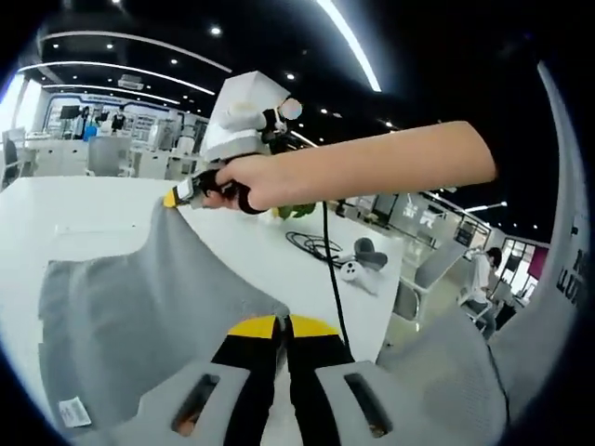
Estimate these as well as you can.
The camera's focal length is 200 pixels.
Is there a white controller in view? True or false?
True

